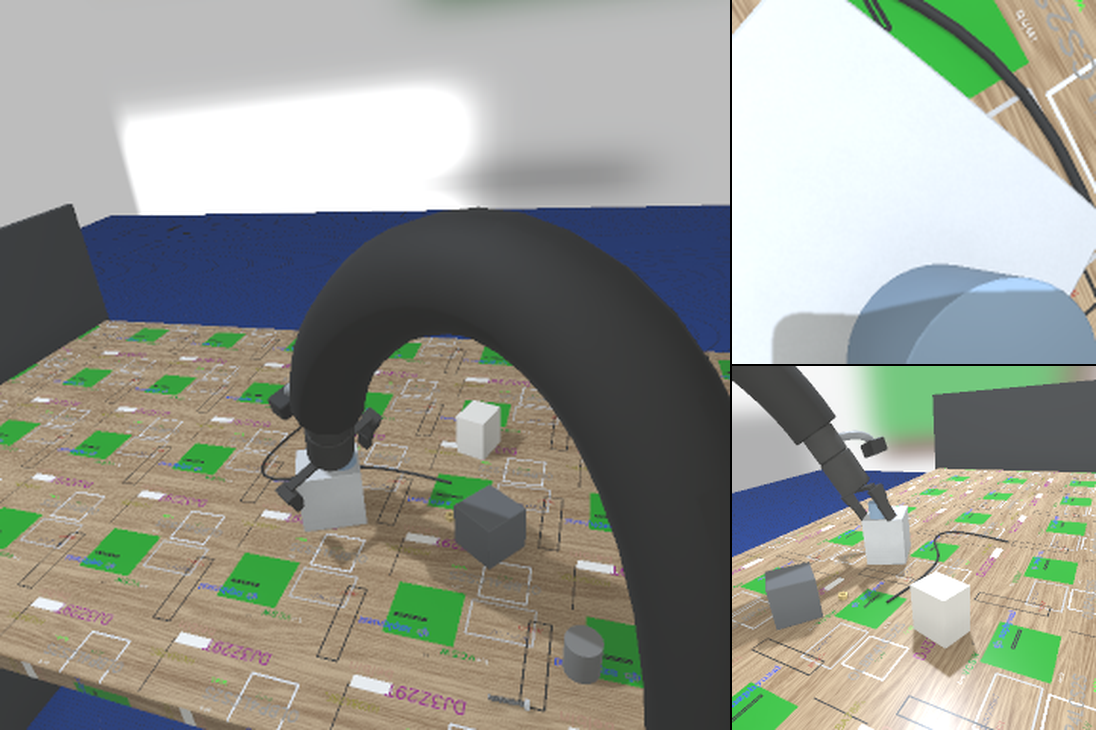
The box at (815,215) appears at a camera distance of 96 millimeters.
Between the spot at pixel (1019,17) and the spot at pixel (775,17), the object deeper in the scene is the spot at pixel (1019,17).
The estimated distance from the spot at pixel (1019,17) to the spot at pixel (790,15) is 135 millimeters.
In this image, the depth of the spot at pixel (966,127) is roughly 107 millimeters.
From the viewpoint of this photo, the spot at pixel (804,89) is 96 millimeters away.
